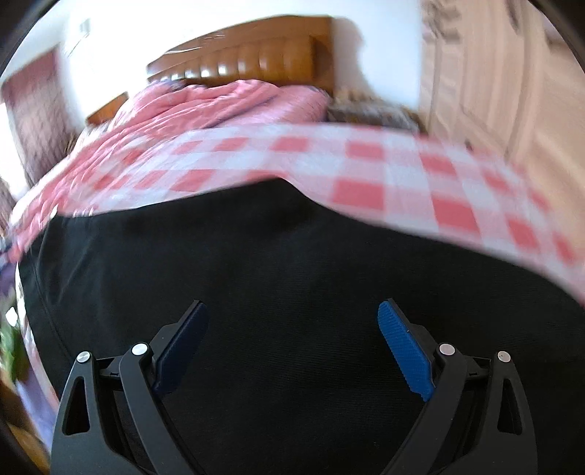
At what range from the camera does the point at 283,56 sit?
3.716 ft

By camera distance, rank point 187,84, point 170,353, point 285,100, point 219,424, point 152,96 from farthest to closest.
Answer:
point 187,84
point 152,96
point 285,100
point 219,424
point 170,353

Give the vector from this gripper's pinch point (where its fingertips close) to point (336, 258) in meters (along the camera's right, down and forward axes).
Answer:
(0.028, -0.025, 0.027)

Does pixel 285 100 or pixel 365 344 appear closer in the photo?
pixel 365 344

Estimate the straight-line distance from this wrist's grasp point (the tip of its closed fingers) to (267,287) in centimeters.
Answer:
3.6

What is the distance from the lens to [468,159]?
11.11 inches

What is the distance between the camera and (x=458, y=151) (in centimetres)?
29.9

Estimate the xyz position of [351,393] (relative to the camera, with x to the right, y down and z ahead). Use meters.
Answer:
(0.032, 0.086, 0.105)

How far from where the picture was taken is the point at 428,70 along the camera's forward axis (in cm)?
87.5

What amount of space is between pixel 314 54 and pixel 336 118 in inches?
20.76

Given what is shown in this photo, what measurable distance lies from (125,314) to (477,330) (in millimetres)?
285

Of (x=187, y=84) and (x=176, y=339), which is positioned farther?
(x=187, y=84)

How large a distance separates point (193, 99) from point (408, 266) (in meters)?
1.520

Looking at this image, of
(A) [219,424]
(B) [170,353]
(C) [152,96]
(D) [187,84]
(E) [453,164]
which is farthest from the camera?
(D) [187,84]

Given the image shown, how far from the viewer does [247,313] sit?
0.149 m

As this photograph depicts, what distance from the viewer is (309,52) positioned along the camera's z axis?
3.528 ft

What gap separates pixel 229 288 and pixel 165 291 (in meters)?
0.063

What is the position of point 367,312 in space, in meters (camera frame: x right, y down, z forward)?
(0.045, 0.044, 0.131)

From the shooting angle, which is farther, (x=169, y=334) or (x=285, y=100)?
(x=285, y=100)

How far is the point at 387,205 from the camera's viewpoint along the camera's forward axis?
22.0 cm

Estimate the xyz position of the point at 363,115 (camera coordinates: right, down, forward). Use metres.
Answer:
(0.402, -0.741, 1.125)

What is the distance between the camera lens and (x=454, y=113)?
2.143ft

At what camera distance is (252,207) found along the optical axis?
0.658ft

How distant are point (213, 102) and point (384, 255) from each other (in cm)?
111.0

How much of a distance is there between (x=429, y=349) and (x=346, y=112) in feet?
4.497

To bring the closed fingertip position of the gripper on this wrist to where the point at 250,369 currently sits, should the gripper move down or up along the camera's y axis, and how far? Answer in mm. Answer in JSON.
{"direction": "down", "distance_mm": 43}

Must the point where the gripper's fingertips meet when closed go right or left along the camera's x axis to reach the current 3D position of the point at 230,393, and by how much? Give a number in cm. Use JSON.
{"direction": "left", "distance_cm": 4.1}
